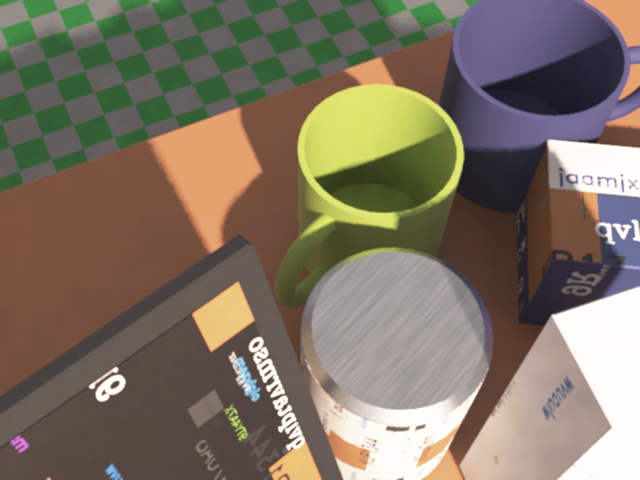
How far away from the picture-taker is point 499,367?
42.5 cm

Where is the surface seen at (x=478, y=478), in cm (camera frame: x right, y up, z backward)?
(7.2, -10.8, -37.4)

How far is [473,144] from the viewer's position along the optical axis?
1.432 ft

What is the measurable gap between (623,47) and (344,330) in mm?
225

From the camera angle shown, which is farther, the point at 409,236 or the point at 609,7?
the point at 609,7

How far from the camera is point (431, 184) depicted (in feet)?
1.45

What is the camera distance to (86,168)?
1.584 feet

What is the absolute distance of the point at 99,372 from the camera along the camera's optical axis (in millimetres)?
231

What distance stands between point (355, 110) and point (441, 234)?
7.6 cm

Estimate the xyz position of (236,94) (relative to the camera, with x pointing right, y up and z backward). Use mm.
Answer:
(-161, 280, -1592)

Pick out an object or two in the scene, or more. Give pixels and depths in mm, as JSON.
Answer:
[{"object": "mug", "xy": [369, 173], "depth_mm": 467}]

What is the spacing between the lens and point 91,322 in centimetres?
43.4

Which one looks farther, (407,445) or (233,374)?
(407,445)

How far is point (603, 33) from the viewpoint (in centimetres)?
43.8

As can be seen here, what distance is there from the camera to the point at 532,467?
11.93 inches

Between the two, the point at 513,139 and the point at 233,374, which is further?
the point at 513,139

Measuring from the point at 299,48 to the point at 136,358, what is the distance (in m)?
1.48

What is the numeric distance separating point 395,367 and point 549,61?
0.831ft
